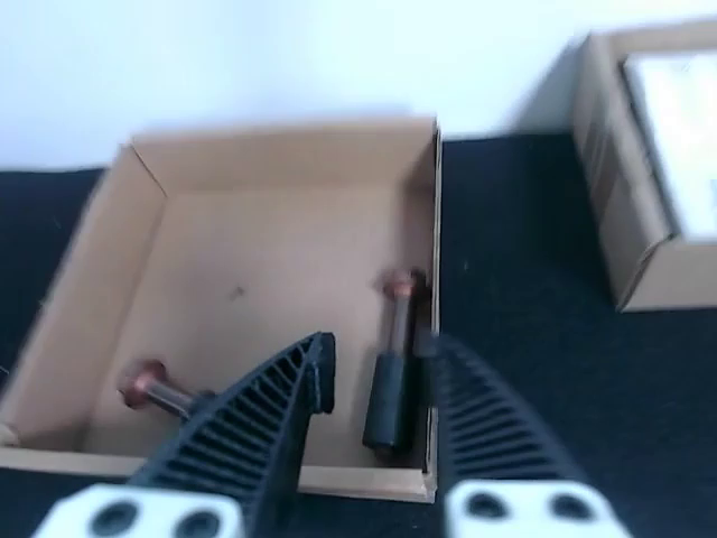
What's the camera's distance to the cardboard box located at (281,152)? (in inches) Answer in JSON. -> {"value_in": 9.5}
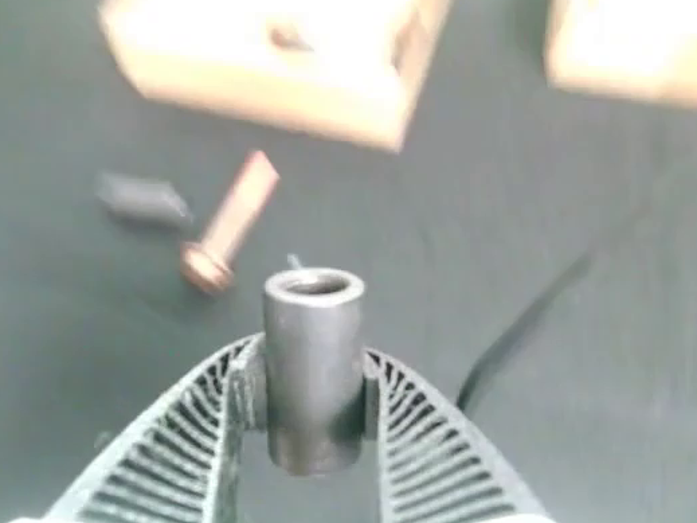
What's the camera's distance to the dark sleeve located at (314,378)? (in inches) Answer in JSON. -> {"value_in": 4.3}
